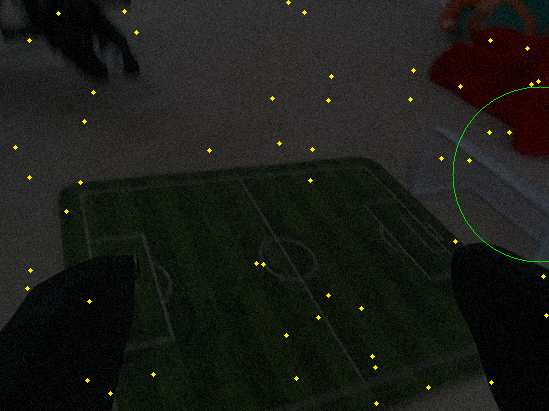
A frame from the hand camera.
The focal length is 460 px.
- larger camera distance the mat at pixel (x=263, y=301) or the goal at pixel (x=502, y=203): the goal
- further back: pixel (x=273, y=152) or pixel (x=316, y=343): pixel (x=273, y=152)
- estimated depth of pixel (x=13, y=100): 38.5 cm
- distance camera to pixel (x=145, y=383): 19.2 cm
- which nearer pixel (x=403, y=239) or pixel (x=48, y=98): pixel (x=403, y=239)
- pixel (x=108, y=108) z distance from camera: 39.6 cm
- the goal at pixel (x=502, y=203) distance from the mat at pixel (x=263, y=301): 21.8 cm
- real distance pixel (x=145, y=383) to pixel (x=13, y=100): 29.8 cm
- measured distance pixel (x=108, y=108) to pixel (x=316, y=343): 28.1 cm
